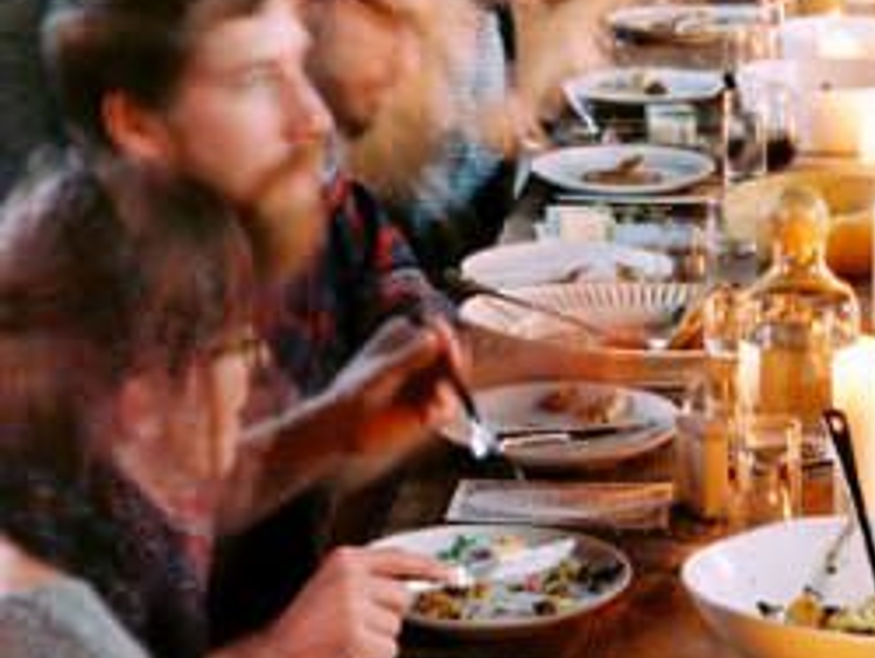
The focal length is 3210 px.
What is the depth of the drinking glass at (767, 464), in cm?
256.8
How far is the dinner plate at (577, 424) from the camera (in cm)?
292.8
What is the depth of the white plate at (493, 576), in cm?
249.0
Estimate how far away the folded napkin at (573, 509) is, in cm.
268.0
